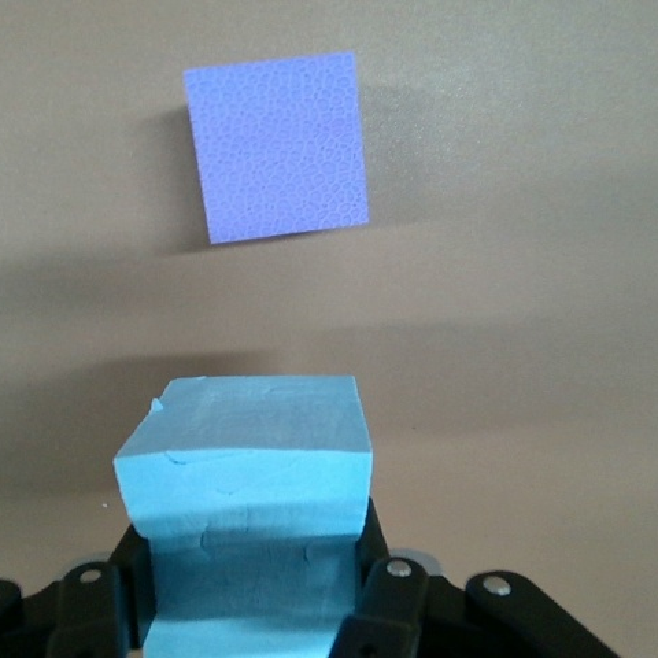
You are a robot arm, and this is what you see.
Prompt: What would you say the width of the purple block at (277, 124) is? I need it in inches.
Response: 2.1 in or so.

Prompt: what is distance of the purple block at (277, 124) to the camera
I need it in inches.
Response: Roughly 6.8 in.

